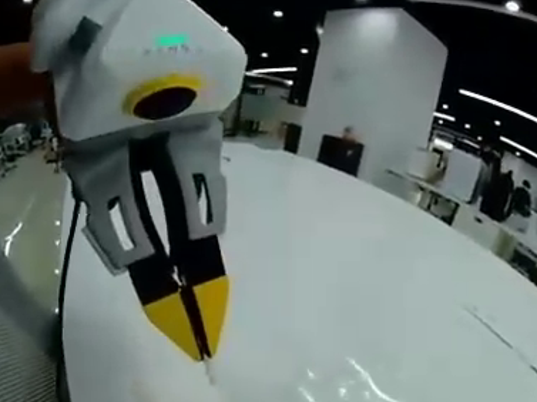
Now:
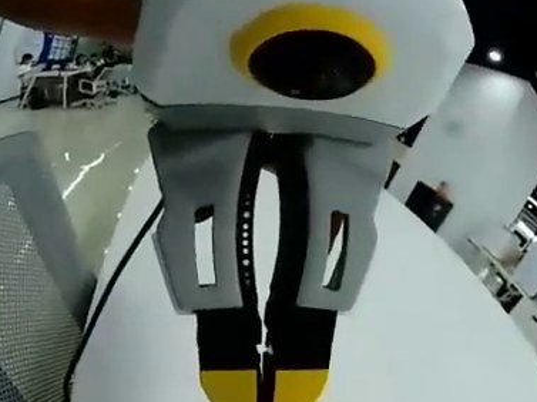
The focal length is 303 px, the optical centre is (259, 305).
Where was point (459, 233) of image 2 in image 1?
[377, 168]
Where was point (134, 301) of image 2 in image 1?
[94, 319]
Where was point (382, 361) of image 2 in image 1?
[328, 294]
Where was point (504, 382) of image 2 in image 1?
[459, 279]
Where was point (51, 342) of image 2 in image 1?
[38, 380]
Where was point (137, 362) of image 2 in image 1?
[114, 365]
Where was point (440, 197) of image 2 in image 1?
[348, 142]
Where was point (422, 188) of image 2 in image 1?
[329, 140]
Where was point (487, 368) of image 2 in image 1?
[437, 272]
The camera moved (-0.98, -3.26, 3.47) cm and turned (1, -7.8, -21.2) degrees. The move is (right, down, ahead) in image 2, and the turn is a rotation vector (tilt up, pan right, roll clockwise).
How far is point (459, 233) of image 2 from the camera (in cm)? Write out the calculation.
Same point in image 1: (377, 168)
Lens distortion: too large to triangulate
Depth by eye: about 219.1 cm
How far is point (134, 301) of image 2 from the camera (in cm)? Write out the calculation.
Same point in image 1: (94, 319)
Lens distortion: too large to triangulate
Depth by eye: about 27.6 cm
